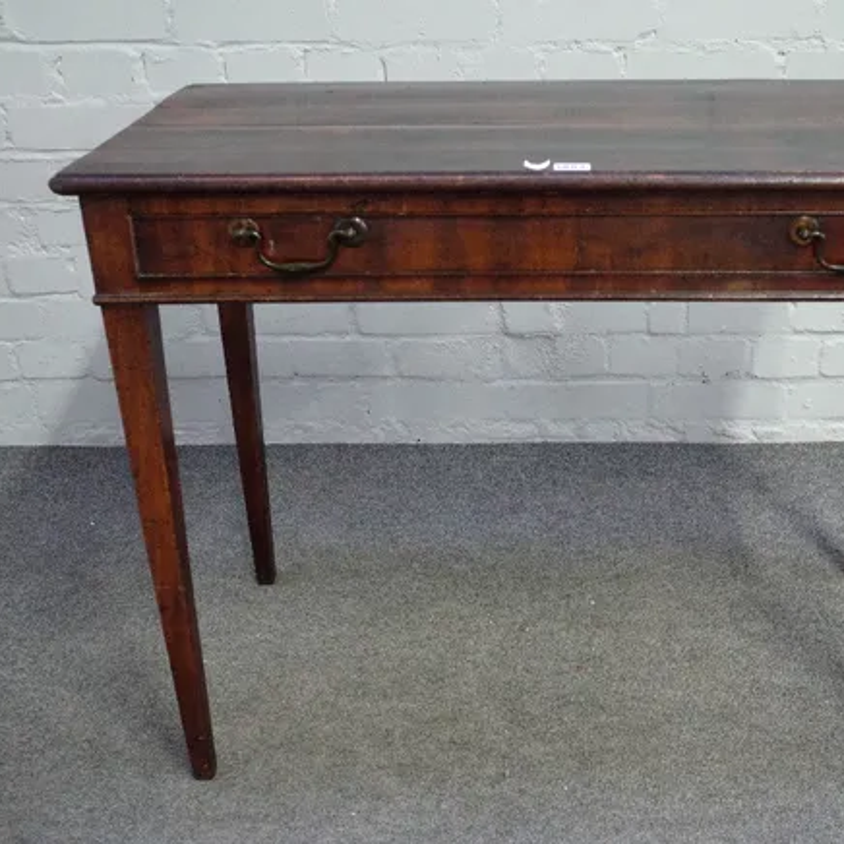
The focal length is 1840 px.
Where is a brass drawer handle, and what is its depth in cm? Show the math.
Position in the image: (299, 268)
Opposite edges: (235, 244), (366, 239)
Size in pixels = √((366 − 235)² + (244 − 239)²) = 131 px
True size ≈ 12.8 cm
Distance from the camera = focal length × true size / size in pixels = 1840 × 12.8 / 131 = 179.8 cm
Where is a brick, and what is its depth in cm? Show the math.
Position in the image: (703, 62)
Opposite edges: (628, 62), (777, 62)
Size in pixels = 777 − 628 = 149 px
True size ≈ 21.0 cm
Distance from the camera = focal length × true size / size in pixels = 1840 × 21.0 / 149 = 259.3 cm
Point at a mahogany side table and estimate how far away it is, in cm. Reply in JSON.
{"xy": [572, 237], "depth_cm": 180.7}
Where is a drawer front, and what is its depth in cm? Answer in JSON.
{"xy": [566, 246], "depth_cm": 181.1}
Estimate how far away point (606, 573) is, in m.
2.480
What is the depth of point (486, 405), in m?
2.846
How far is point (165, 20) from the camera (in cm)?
256.4
